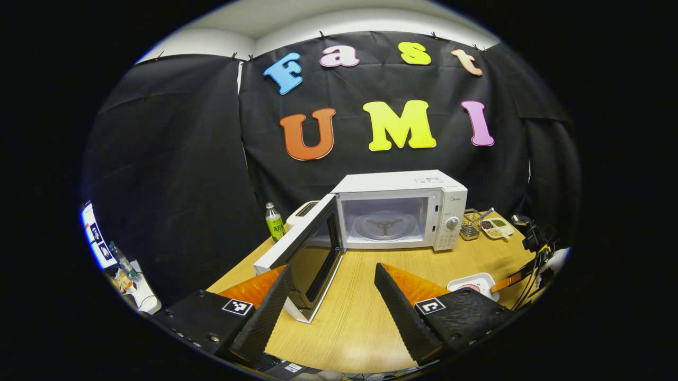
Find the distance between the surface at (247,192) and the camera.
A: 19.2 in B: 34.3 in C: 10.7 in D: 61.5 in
B
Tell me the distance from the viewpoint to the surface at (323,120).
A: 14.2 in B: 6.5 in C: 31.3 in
C
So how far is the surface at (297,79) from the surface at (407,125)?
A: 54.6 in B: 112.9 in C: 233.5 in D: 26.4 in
D
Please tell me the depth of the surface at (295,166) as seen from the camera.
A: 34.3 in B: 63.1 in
A
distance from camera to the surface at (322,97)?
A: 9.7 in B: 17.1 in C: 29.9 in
C
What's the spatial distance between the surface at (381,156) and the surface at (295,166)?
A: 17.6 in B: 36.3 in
A
